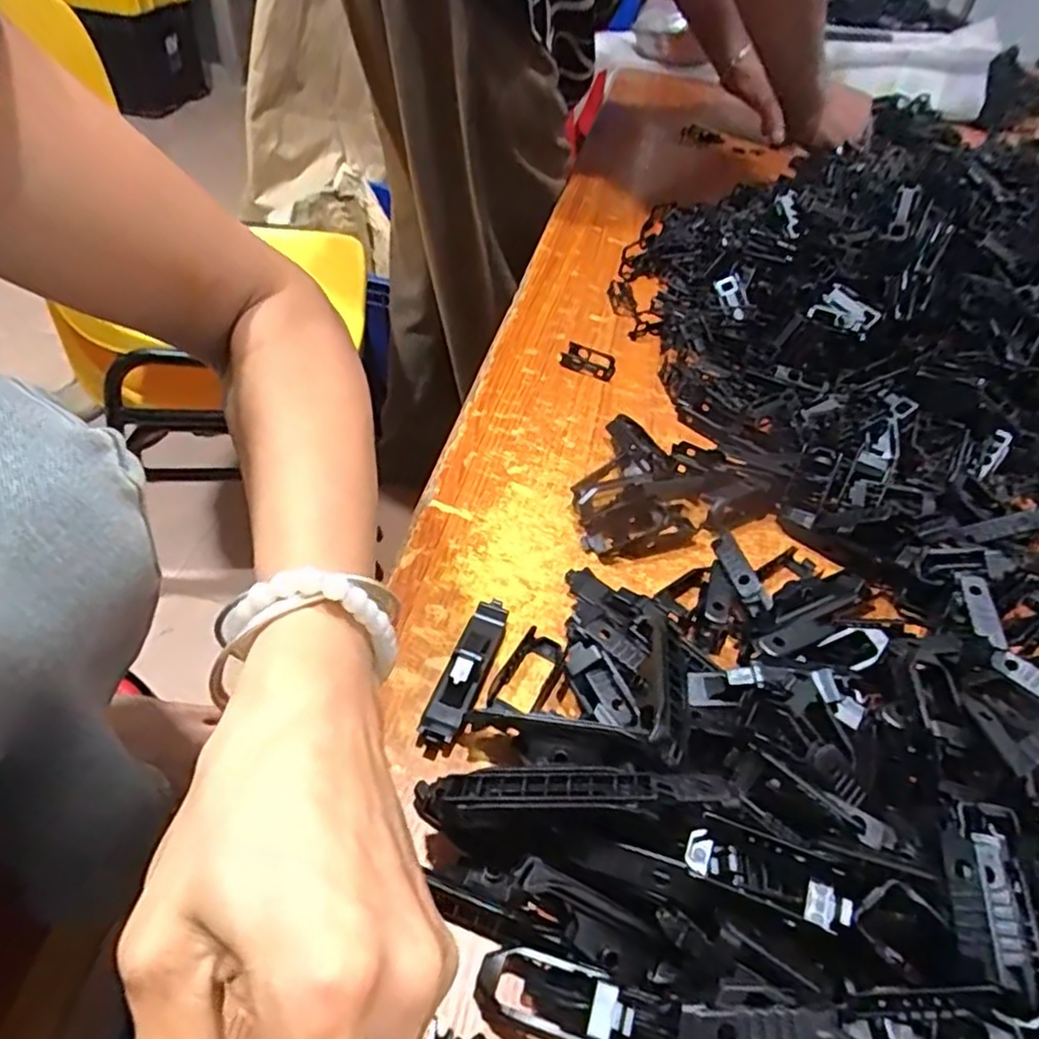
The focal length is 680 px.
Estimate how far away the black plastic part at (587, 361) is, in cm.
51.2
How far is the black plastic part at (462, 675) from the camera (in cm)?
31.5
